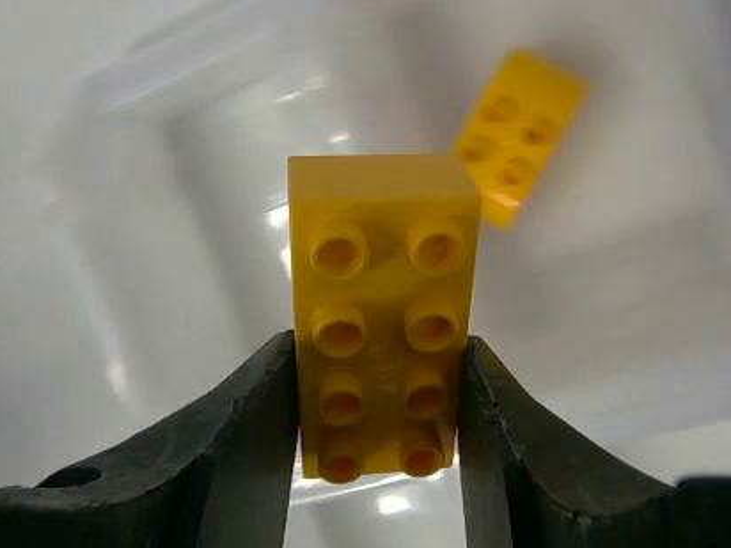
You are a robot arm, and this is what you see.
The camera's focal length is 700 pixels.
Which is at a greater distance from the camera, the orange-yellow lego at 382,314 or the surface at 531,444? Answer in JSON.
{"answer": "orange-yellow lego at 382,314"}
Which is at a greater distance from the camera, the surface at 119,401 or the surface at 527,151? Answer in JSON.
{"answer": "surface at 119,401"}
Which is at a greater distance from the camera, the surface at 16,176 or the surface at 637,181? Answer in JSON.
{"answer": "surface at 16,176"}
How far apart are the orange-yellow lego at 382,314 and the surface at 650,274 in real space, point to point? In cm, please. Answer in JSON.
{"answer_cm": 19.3}
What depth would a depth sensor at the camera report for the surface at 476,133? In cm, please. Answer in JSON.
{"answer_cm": 25.1}
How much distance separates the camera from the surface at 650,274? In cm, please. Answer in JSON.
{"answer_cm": 27.6}
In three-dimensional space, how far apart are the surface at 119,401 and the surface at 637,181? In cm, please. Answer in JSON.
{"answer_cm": 29.0}
